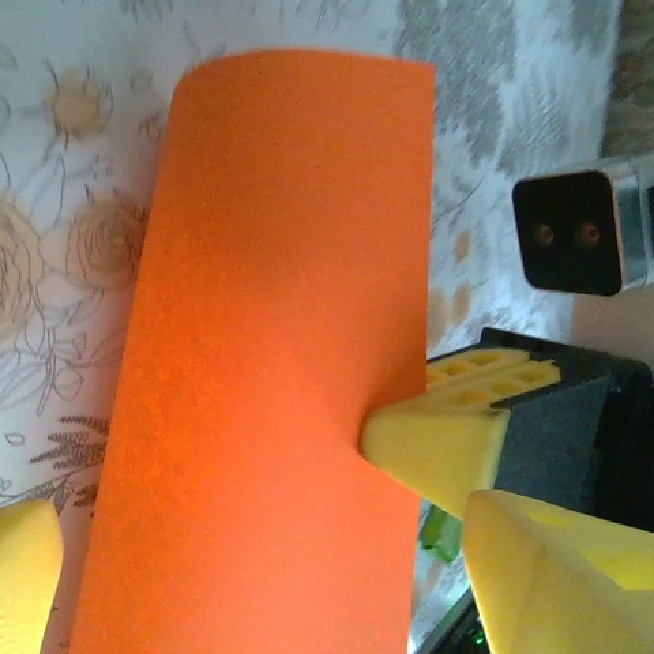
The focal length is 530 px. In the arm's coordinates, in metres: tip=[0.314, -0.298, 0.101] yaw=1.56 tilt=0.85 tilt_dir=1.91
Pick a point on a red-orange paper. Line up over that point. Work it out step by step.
Red-orange paper: at (248, 534)
Spot straight below the gripper: (42, 413)
Error right in the picture ≈ 0.031 m
Error up in the picture ≈ -0.031 m
Picture right, in the arm's axes = (cos(yaw), sin(yaw)) = (cos(1.56), sin(1.56)) = (0.011, 1.000)
Picture up, in the arm's axes = (-sin(yaw), cos(yaw)) = (-1.000, 0.011)
Move = error right × picture right + error up × picture up = 0.031 × (0.011, 1.000) + (-0.031) × (-1.000, 0.011) = (0.031, 0.031) m
Goal = tip + move = (0.314, -0.298) + (0.031, 0.031) = (0.345, -0.267) m
Distance to move = √(0.031² + 0.031²) = 0.044 m
Lined up before the move (within 0.02 m)? 0.044 ≥ 0.02, so no
